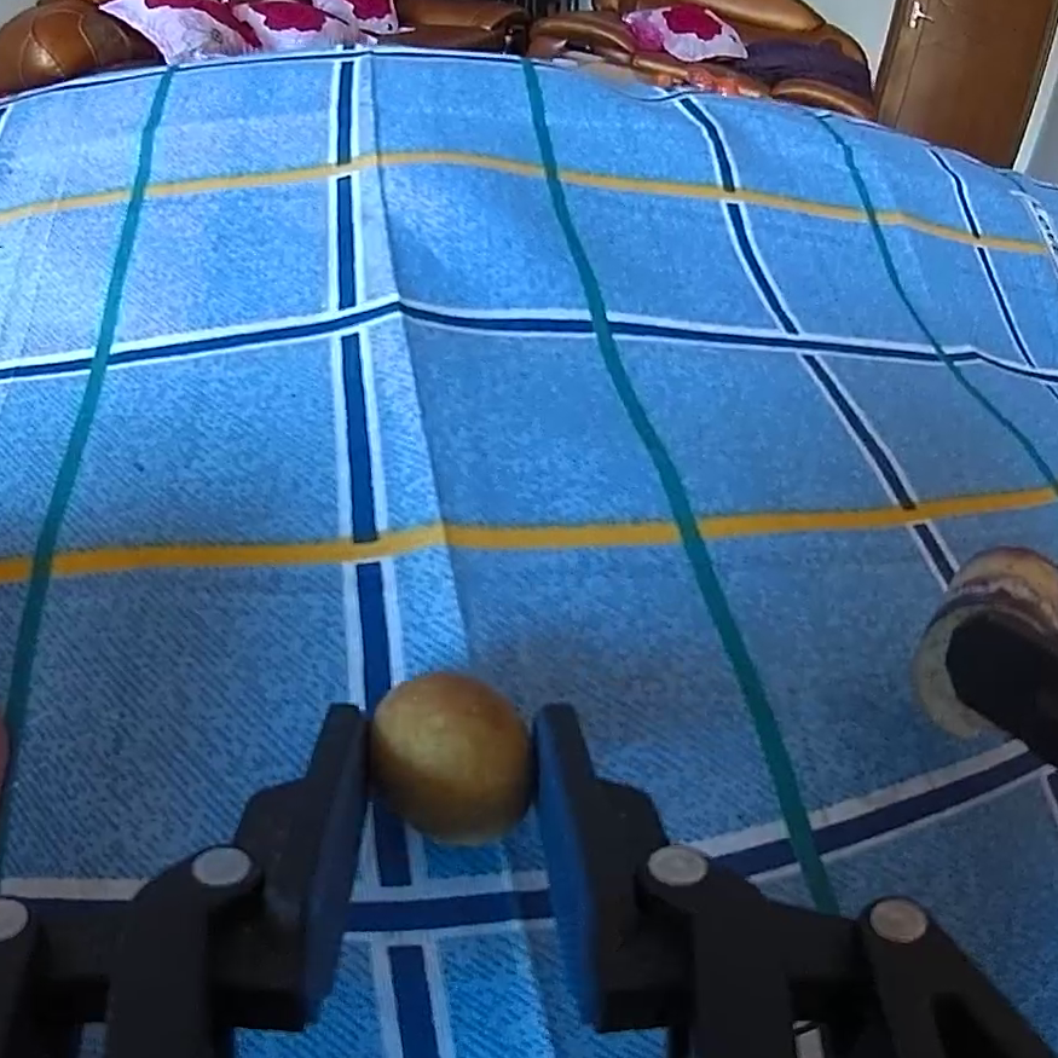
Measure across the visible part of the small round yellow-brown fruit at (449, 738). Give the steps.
True span ≈ 2.8 cm
Opposite edges: (445, 671), (456, 842)
Apparent span = sqrt((456 - 445)^2 + (842 - 671)^2) = 171 px
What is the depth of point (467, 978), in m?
0.106
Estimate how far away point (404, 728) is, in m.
0.112
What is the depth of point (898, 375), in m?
0.230
